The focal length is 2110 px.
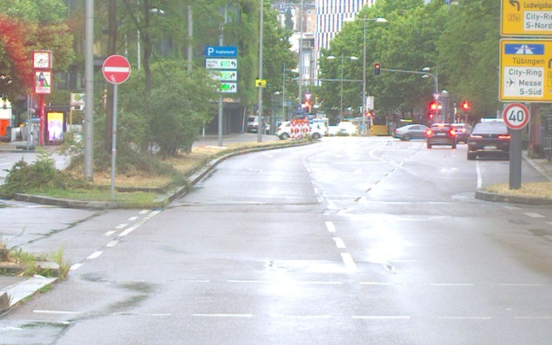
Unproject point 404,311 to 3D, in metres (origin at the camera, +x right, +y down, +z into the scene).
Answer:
(1.14, 1.23, 18.68)

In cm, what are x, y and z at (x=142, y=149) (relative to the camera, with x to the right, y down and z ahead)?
(-348, -61, 5504)

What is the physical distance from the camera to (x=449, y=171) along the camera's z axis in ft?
157

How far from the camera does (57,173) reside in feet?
158

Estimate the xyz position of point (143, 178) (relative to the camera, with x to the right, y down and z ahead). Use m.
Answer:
(-3.13, 0.15, 49.92)

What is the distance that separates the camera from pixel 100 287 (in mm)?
21118

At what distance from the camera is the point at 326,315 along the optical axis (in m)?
18.3

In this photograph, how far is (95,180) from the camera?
48.1 metres

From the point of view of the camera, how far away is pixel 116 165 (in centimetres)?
5405

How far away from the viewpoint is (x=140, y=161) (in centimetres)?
5425

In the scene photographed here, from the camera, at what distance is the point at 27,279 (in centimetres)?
2137

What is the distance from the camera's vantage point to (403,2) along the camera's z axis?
1880 inches
